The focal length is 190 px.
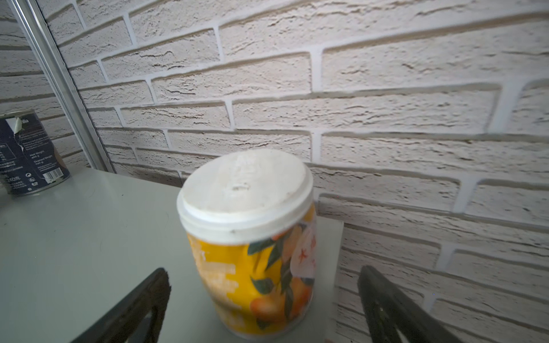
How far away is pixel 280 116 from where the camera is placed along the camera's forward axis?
28.2cm

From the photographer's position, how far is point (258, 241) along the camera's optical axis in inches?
2.80

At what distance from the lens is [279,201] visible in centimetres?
7.3

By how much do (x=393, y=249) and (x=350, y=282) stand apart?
11.0cm

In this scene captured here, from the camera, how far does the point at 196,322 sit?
11.1 cm

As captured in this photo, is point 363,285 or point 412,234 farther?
point 412,234

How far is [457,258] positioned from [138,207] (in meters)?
0.41

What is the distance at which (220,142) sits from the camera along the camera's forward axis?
356 millimetres

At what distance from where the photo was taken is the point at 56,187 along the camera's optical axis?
1.010 ft

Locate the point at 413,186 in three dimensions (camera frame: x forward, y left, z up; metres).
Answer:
(0.241, -0.189, -0.022)

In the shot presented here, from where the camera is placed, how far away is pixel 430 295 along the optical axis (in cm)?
29.1

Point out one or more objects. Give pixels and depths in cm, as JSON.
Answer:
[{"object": "back wall", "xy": [386, 183], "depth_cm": 25.5}]

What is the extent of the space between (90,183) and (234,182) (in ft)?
1.11

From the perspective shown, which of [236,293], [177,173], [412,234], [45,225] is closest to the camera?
[236,293]

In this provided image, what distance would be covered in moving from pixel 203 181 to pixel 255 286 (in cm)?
5.0

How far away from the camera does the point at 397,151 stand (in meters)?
0.23

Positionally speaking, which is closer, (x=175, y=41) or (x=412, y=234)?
(x=412, y=234)

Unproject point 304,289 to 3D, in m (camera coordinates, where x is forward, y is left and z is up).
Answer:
(0.099, -0.022, -0.059)
